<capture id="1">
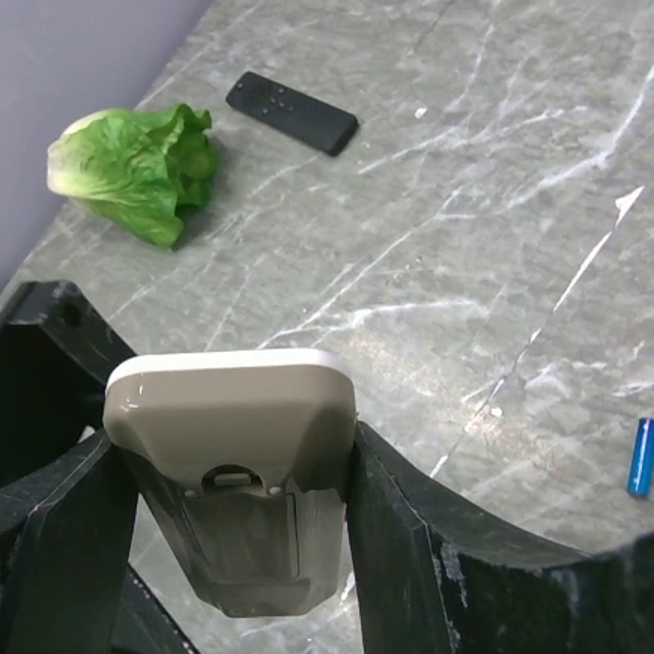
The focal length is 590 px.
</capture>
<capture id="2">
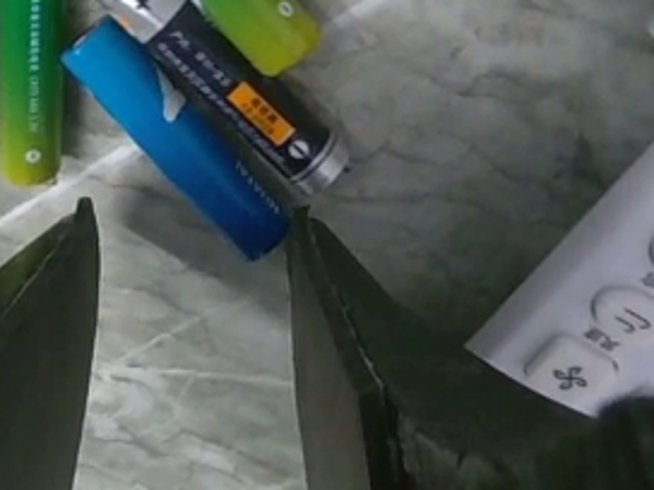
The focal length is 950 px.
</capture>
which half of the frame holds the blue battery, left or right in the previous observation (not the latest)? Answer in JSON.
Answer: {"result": "right"}
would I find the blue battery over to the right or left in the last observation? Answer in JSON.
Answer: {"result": "left"}
